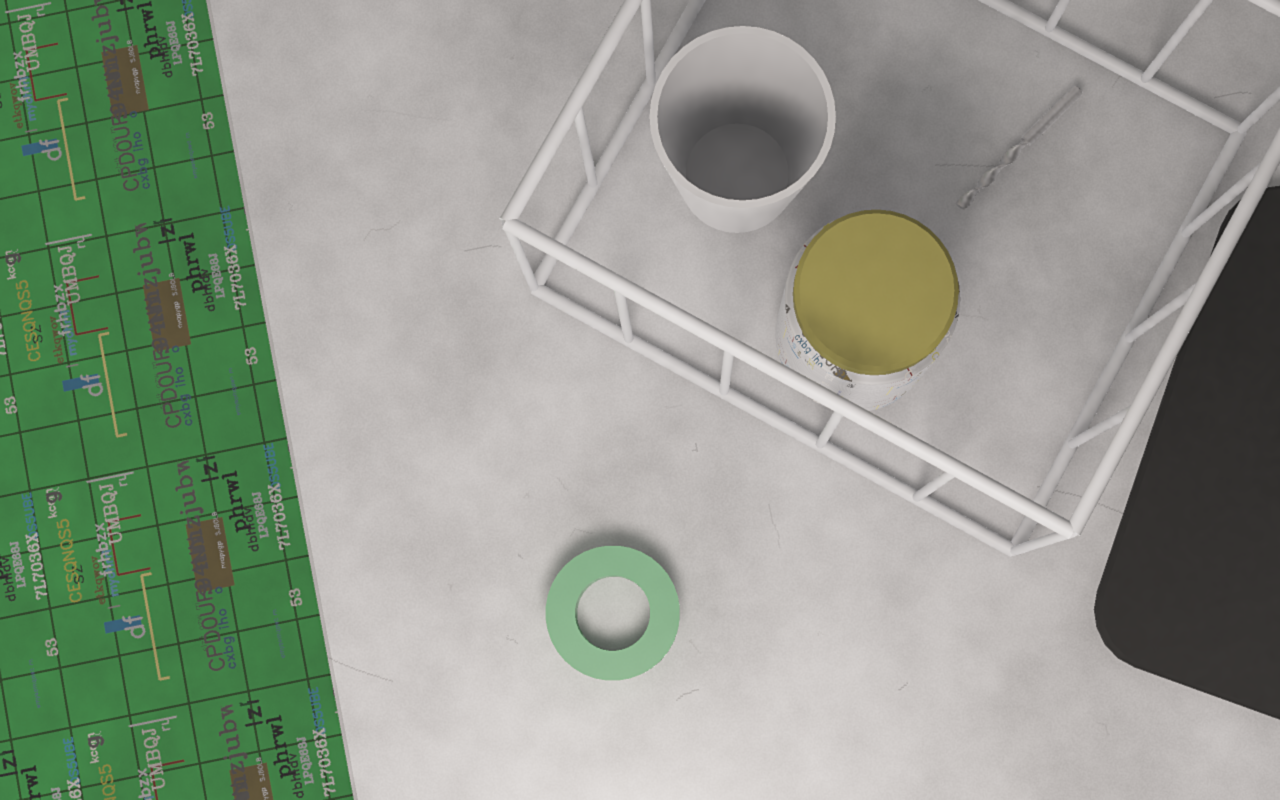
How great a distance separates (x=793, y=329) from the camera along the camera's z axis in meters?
0.86

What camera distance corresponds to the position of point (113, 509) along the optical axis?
1.89m

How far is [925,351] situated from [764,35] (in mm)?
142

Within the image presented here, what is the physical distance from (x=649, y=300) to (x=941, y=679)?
0.791ft

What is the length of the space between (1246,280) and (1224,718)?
0.618 ft

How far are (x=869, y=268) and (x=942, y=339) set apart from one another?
42 mm

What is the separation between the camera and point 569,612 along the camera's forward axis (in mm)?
932

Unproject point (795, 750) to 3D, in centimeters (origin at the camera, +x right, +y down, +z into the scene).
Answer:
(6.7, 15.0, 94.1)

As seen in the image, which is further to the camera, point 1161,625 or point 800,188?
point 1161,625

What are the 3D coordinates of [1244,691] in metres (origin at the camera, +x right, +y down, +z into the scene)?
(0.256, 0.123, 0.930)

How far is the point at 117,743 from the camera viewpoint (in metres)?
1.87

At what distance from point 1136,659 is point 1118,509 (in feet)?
0.21

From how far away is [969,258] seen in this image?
0.96 metres

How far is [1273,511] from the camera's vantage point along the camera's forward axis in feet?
3.08

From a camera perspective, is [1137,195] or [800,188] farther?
[1137,195]

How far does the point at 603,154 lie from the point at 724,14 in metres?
0.08

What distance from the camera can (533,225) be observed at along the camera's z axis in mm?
971

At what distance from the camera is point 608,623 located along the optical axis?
0.95 meters

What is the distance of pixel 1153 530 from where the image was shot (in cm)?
93.9

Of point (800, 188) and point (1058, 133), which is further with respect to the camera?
point (1058, 133)

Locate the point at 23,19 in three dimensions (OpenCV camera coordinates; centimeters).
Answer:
(-54.5, -33.6, 194.4)
